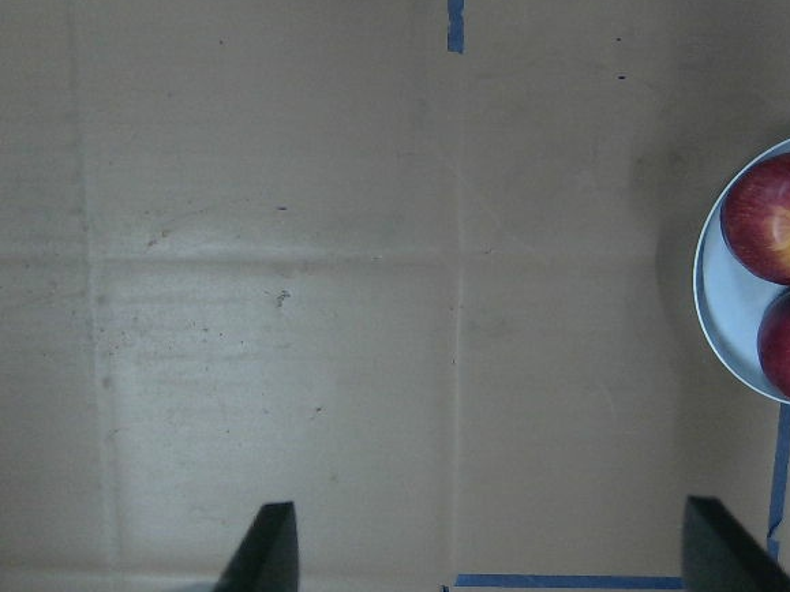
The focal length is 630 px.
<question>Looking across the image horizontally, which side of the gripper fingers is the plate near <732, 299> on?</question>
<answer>right</answer>
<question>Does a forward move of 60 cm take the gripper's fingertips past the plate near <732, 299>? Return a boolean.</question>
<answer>true</answer>
